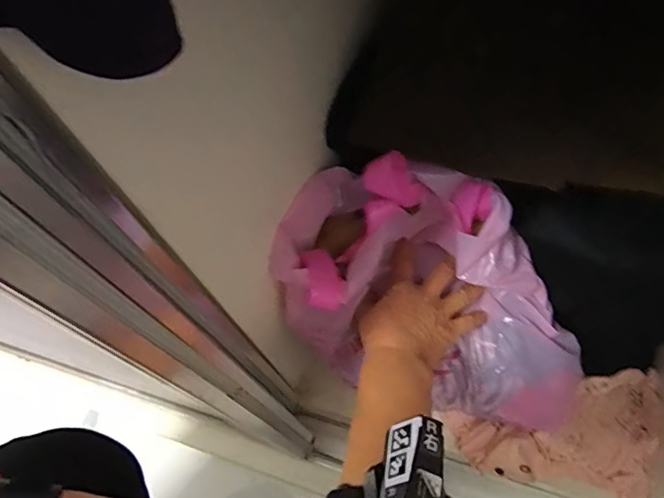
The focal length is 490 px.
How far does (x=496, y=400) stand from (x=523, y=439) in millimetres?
74

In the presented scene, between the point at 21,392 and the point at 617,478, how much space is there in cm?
90.2

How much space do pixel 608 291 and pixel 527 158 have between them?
0.187 metres

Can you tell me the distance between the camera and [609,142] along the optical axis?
545 mm

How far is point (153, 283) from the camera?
294 mm

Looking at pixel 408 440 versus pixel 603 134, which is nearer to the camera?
pixel 408 440

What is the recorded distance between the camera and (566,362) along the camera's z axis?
1.584ft

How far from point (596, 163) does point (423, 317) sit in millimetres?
314

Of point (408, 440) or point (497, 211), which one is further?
point (497, 211)

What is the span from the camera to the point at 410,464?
10.20 inches

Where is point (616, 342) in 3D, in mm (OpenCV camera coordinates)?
(328, 108, 533)

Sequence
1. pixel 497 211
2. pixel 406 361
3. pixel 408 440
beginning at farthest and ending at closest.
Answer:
pixel 497 211, pixel 406 361, pixel 408 440

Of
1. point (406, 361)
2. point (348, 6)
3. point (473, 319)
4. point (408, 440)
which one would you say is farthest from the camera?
point (348, 6)

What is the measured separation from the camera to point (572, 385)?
49.2cm

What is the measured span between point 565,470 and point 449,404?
0.158 m

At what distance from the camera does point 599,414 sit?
53.4 centimetres

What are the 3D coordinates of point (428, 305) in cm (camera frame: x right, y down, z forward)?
(8.8, 5.2, 43.6)

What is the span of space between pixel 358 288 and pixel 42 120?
30.1cm

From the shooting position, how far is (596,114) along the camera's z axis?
54.5 centimetres

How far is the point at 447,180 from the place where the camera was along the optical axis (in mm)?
456

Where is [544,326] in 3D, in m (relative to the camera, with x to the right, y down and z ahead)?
(0.214, 0.078, 0.472)

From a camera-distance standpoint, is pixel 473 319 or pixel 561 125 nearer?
pixel 473 319

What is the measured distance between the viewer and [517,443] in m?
0.513
